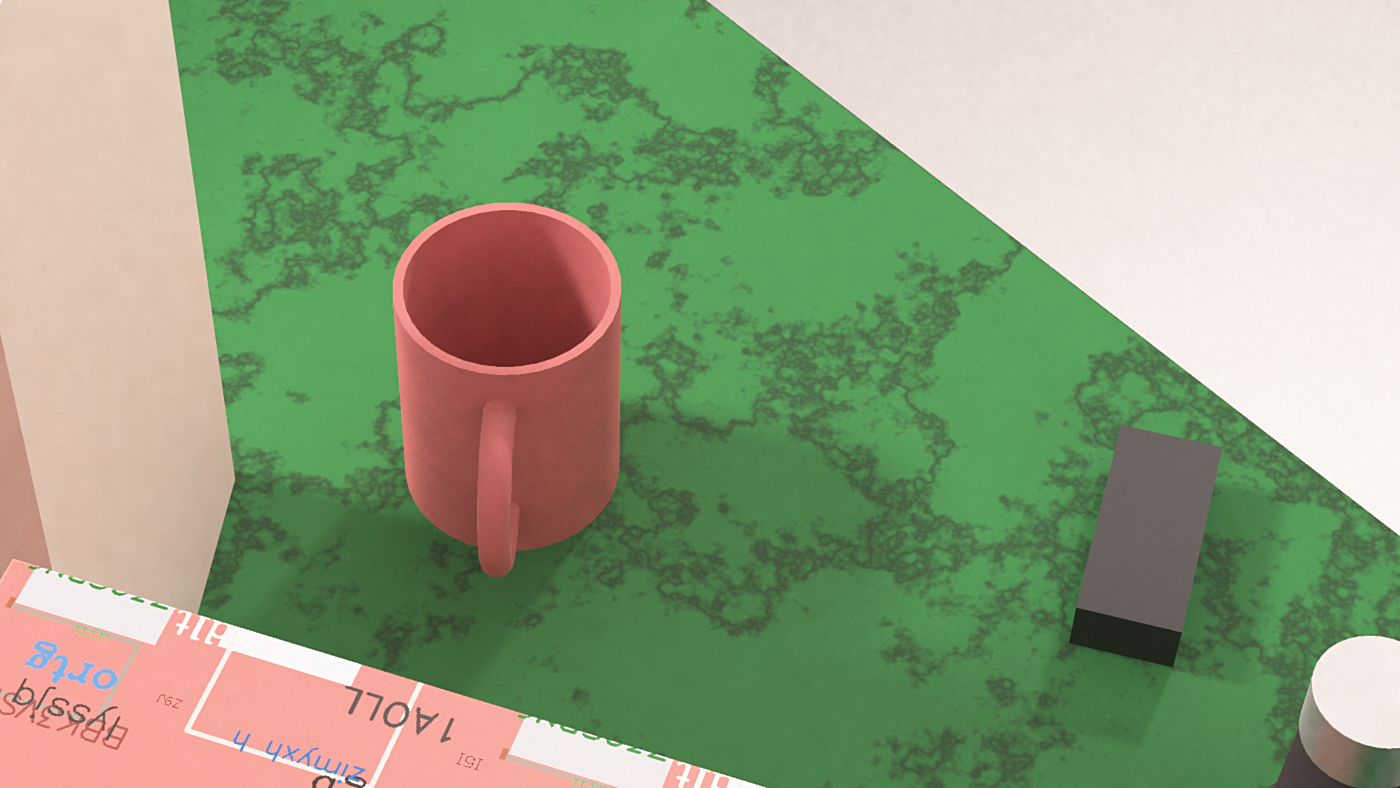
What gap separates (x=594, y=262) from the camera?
0.99m

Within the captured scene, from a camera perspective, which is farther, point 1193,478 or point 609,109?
point 609,109

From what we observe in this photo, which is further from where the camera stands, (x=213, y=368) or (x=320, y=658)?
(x=213, y=368)

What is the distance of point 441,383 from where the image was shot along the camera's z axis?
965mm

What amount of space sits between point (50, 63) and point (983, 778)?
1.221 feet

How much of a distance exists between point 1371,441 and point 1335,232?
0.20m

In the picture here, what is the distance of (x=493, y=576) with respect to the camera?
0.98 metres

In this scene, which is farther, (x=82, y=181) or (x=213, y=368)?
(x=213, y=368)

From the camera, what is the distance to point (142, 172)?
866 mm

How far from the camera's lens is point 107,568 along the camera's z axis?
2.882 feet

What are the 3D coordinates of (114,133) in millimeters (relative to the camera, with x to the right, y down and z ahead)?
(-151, -67, 831)

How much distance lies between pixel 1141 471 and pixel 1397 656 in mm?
303

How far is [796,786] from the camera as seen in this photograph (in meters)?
0.97

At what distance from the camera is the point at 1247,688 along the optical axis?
996mm

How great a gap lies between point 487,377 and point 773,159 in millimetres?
212

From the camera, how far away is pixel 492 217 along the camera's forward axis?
997mm

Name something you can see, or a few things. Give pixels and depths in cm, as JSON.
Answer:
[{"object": "mug", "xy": [509, 416], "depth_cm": 95.9}]

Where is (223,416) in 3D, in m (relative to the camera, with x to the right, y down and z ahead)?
(-0.149, 0.007, 1.007)
